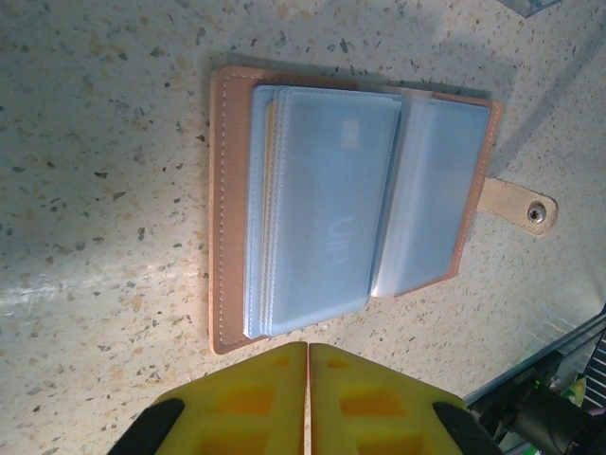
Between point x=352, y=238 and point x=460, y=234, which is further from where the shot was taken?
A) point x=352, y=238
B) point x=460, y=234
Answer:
B
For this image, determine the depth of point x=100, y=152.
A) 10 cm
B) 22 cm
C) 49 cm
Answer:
A
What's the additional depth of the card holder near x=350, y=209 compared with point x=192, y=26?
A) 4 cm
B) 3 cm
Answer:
A
